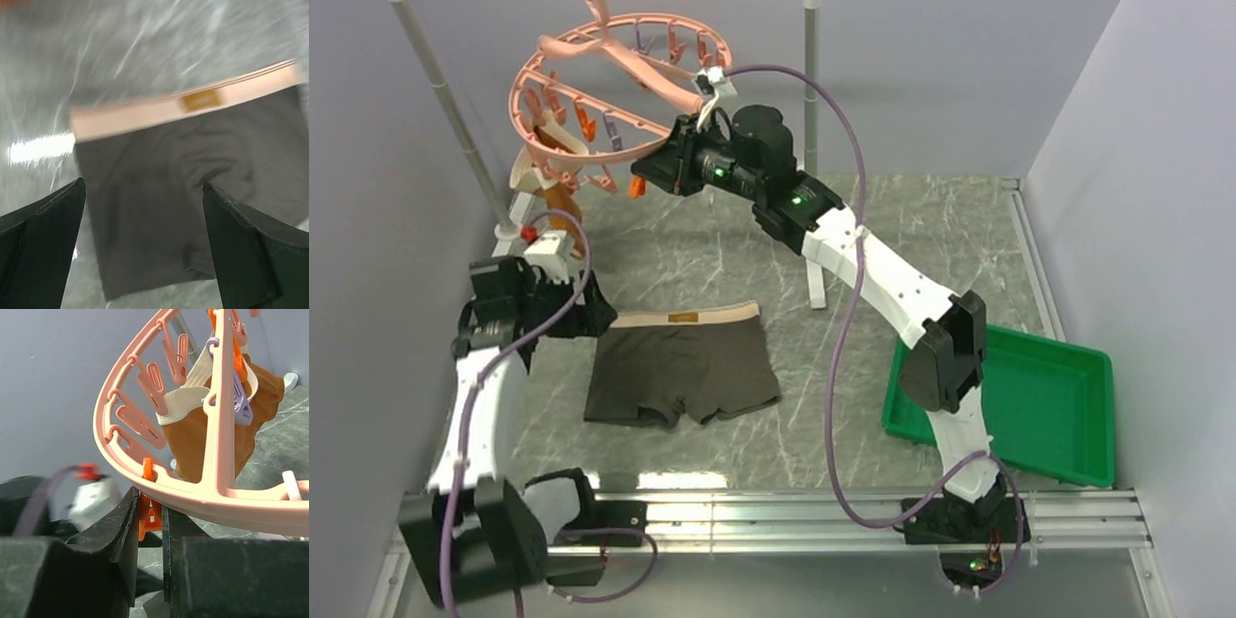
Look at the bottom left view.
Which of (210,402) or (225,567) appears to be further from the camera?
(210,402)

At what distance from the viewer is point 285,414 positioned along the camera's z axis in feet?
1.89

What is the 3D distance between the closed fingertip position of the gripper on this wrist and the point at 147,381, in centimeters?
13.7

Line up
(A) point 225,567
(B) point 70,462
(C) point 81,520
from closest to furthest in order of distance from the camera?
(A) point 225,567 → (C) point 81,520 → (B) point 70,462

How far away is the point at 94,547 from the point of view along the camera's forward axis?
0.07m

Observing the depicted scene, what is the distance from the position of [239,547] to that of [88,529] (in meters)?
0.07

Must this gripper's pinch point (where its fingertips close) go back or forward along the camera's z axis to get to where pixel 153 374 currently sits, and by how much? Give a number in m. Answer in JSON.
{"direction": "forward", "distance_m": 0.114}

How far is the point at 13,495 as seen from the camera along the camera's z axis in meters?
0.29

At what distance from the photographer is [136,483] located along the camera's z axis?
119 mm

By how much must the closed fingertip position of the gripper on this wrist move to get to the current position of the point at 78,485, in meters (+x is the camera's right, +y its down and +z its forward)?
(-0.182, 0.036, 0.466)

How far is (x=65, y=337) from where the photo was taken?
447 mm

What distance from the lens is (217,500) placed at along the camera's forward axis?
3.41 inches

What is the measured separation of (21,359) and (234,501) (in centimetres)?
48.2

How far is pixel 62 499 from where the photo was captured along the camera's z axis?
0.62 m

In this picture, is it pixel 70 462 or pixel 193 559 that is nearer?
pixel 193 559

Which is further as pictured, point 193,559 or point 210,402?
point 210,402

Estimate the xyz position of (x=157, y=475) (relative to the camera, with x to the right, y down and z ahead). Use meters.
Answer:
(0.001, 0.006, 0.119)

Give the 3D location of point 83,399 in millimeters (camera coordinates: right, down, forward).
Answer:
(-143, -130, 515)

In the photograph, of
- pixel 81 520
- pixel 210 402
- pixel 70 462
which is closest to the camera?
pixel 210 402

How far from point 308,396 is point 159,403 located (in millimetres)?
474

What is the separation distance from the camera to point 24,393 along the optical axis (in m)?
0.47

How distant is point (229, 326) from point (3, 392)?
17.26 inches

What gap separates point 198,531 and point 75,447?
517 mm

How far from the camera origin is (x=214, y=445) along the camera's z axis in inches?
3.88

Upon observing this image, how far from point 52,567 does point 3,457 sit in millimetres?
559

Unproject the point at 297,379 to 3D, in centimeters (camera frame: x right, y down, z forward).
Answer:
(34.2, -20.2, 59.2)

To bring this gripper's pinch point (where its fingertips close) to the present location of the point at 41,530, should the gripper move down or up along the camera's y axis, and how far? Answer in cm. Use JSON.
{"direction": "down", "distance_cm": 6.4}
